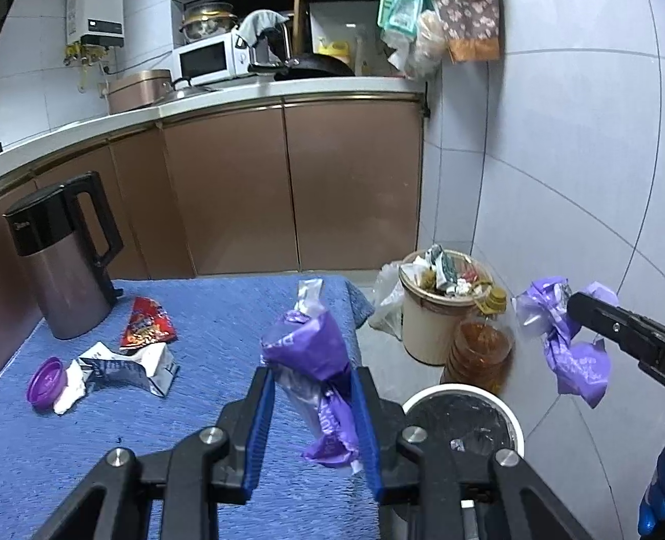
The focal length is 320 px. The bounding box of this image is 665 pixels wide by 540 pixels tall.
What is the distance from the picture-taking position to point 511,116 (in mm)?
620

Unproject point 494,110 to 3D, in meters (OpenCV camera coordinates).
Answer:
(0.444, -0.438, 0.694)

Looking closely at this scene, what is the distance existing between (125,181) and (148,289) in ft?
1.531

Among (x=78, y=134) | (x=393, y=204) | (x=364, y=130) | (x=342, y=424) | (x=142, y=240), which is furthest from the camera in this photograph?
(x=393, y=204)

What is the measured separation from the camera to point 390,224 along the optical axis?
3.681ft

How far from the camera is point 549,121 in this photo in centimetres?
47.6

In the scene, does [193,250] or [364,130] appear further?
[193,250]

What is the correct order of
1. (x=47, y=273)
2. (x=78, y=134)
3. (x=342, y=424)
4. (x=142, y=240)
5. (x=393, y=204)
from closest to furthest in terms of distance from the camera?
1. (x=342, y=424)
2. (x=47, y=273)
3. (x=78, y=134)
4. (x=142, y=240)
5. (x=393, y=204)

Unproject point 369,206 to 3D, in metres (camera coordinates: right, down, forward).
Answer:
(0.131, -0.223, 1.088)

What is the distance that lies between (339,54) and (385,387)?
1360 millimetres

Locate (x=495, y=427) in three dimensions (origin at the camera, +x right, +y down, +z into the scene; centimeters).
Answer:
(31.4, 28.9, 48.2)

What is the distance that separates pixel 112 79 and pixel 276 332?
6.117ft

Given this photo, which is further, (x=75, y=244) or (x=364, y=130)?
(x=364, y=130)

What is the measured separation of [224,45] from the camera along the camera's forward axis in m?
1.159

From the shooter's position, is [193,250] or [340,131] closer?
[340,131]

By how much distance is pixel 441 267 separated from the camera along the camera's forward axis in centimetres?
85.5

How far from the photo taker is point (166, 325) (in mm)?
384

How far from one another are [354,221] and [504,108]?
25.54 inches

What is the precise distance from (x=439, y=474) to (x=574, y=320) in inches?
5.96

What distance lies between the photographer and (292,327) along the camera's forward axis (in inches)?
4.57

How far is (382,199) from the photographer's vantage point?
1.072m

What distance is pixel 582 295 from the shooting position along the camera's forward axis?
146 mm

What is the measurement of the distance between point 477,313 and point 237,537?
0.717 metres
